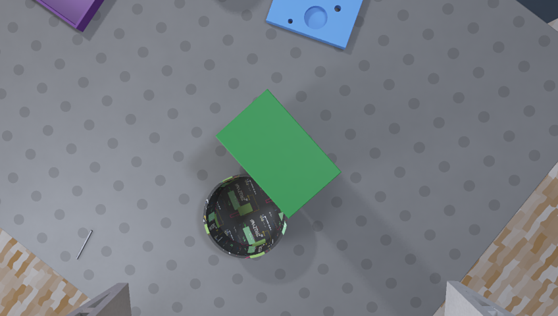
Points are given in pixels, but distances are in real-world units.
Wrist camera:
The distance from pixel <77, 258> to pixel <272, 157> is 404 mm.
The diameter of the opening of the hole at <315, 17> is 34 mm.
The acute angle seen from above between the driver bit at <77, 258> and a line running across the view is 61°.
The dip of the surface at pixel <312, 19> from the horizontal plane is 0°.
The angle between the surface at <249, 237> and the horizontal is 0°.
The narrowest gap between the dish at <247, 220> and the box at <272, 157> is 4 mm.
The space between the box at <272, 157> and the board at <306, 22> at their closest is 117 mm.
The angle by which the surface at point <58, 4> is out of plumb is 90°.
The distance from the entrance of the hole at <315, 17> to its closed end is 8 mm.
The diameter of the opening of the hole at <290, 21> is 8 mm.
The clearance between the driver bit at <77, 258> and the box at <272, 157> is 270 mm.
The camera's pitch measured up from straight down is 3°.
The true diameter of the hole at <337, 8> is 10 mm.
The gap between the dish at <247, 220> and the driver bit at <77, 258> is 189 mm.
